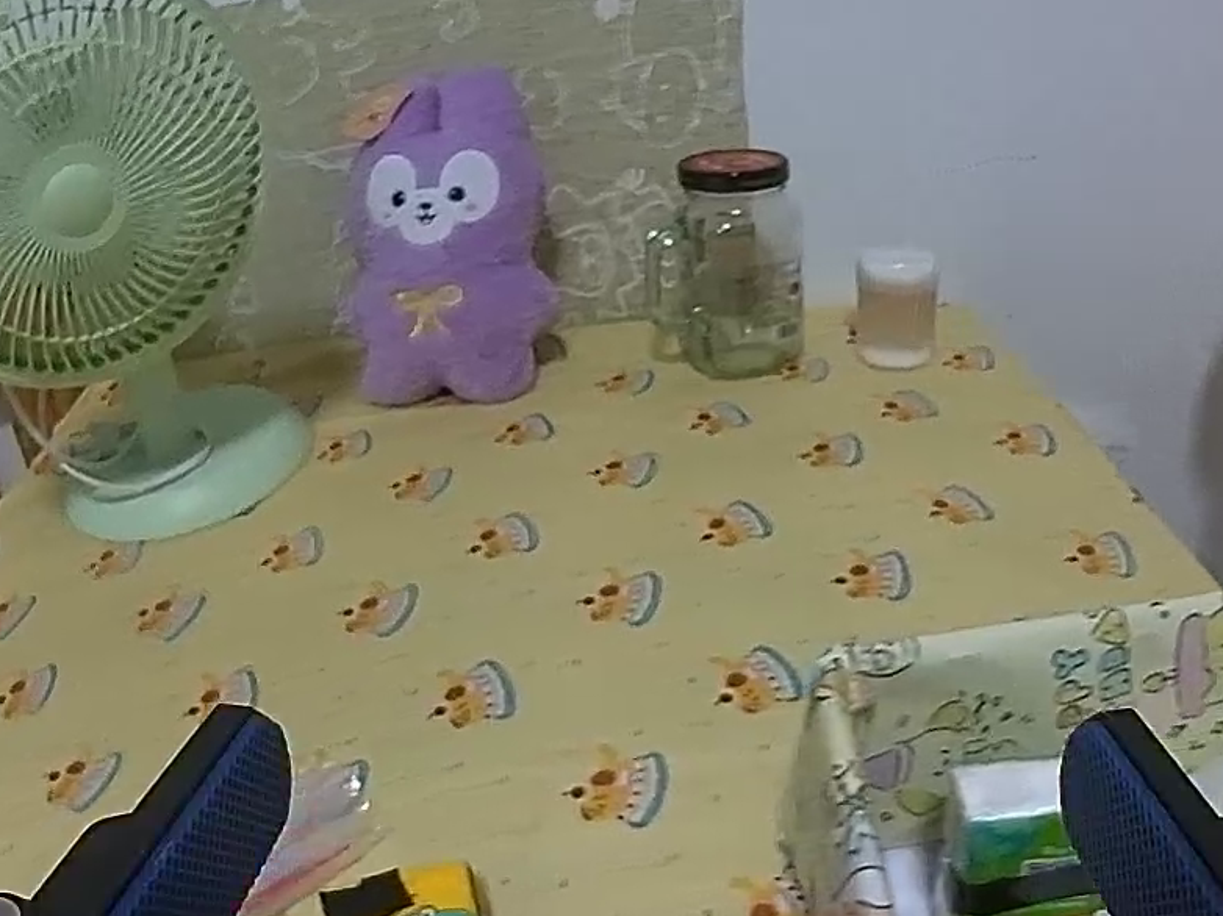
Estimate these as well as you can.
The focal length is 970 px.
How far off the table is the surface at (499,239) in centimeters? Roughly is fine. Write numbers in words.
Ten centimetres.

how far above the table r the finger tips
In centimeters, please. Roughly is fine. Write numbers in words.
Eighteen centimetres.

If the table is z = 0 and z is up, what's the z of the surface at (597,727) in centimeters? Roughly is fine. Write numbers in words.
Zero centimetres.

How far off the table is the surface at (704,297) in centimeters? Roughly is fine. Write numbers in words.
Five centimetres.

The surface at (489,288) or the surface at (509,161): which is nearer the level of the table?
The surface at (489,288).

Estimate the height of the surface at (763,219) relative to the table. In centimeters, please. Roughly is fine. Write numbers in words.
Ten centimetres.

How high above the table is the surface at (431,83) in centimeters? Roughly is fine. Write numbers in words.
Twenty centimetres.

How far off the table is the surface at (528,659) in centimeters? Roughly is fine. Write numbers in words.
Zero centimetres.

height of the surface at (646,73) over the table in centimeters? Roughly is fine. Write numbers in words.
Nineteen centimetres.

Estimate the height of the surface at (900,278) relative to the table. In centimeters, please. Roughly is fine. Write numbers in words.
Six centimetres.

